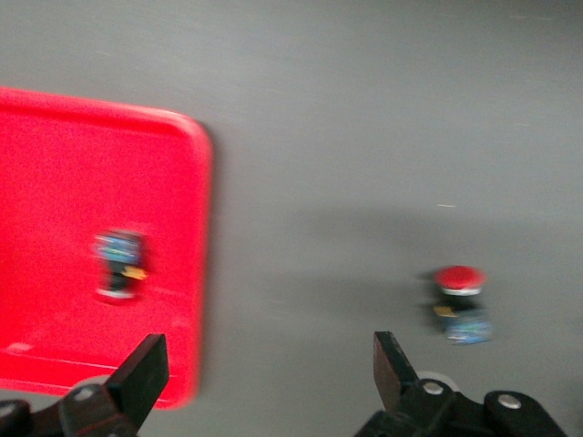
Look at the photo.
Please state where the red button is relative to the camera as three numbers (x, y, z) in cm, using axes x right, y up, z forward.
(16.8, -5.7, 36.4)
